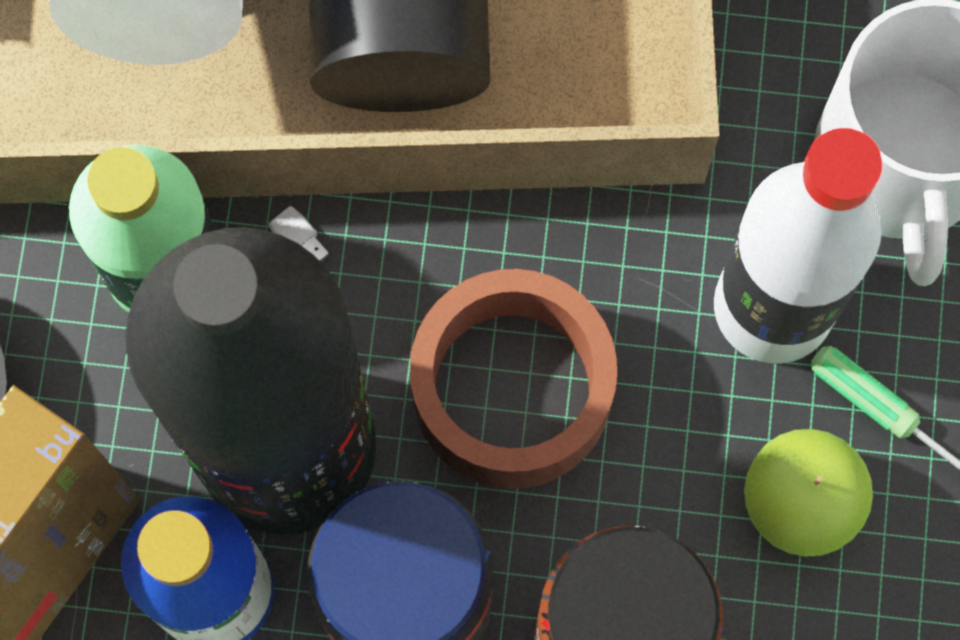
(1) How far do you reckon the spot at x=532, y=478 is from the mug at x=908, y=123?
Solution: Roughly 26.7 centimetres.
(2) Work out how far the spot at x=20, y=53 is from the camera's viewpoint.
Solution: 118.0 centimetres from the camera.
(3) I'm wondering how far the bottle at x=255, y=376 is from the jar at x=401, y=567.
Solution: approx 16.9 centimetres
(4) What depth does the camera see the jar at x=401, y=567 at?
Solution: Maybe 100.7 centimetres.
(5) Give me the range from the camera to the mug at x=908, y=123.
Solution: 116.9 centimetres.
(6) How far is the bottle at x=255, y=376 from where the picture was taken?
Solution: It's 87.0 centimetres away.
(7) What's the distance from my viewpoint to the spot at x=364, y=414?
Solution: Looks like 103.0 centimetres.
